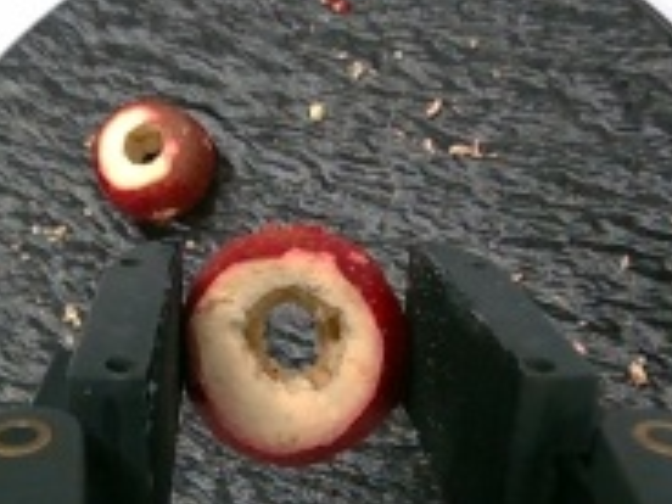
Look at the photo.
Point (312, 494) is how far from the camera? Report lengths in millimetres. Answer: Around 171 mm.
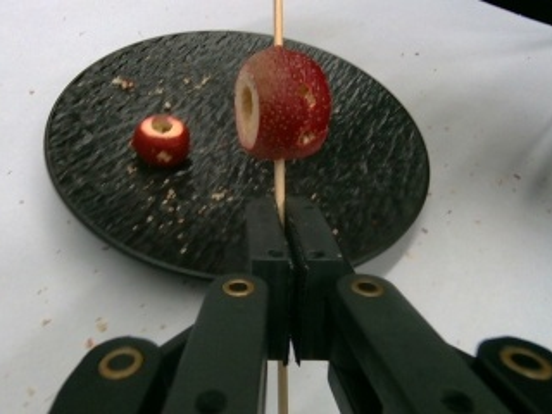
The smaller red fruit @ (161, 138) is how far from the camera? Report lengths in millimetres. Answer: Around 182 mm.
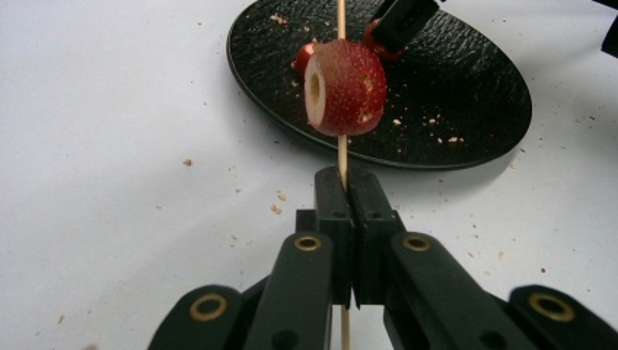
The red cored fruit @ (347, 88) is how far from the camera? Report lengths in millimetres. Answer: Around 78 mm.
